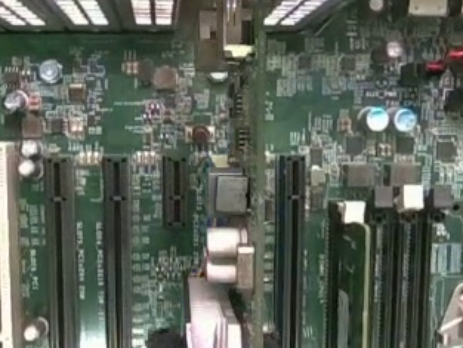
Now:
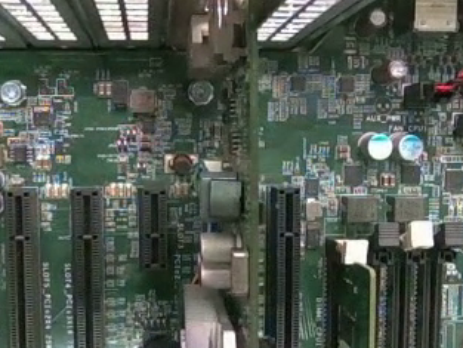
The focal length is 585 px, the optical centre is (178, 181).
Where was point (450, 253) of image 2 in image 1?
[439, 215]
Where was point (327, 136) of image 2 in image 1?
[330, 110]
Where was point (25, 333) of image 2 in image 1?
[62, 284]
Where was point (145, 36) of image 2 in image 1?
[169, 21]
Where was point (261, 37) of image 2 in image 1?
[271, 22]
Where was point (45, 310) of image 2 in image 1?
[79, 263]
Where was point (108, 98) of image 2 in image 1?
[135, 76]
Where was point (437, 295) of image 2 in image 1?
[427, 253]
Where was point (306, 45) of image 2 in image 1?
[313, 28]
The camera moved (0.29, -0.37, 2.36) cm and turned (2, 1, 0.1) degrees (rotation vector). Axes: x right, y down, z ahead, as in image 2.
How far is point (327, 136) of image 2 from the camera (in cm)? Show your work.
In image 1: (330, 110)
Lens distortion: small
With the camera's turn undone = (330, 110) rotated by (-2, -1, -0.1) degrees = (319, 131)
Disparity in x = 319 - 327 = -8 px, too small to triangulate
Depth by eye: about 18.7 cm
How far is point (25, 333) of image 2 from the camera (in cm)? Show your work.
In image 1: (62, 284)
Lens distortion: small
With the camera's turn undone = (62, 284) rotated by (-2, -1, -0.1) degrees = (51, 306)
Disparity in y = 306 - 333 = -27 px
Pixels from centre = 306 - 181 = 125 px
Depth = (focal length * move down - pixels from centre * move ahead) / disparity = (585 * (-0.37) - 125 * 2.36) / (-27) = (-216.45 - 295) / (-27) = -511.45 / (-27) = 18.9 cm
